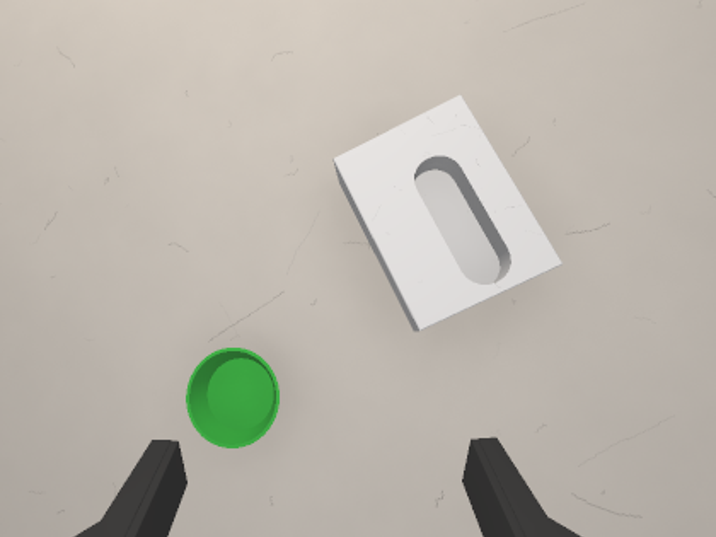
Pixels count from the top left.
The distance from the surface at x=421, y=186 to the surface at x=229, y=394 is 0.151 meters.
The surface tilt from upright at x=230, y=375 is 90 degrees.
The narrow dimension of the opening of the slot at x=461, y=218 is 0.023 meters.
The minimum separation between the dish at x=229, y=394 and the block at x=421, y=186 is 0.074 meters.
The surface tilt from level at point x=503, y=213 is 0 degrees.
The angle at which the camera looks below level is 79 degrees.
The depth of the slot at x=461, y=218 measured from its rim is 0.016 meters.
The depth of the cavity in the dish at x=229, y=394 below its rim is 0.011 meters.
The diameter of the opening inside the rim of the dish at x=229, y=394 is 0.047 meters.
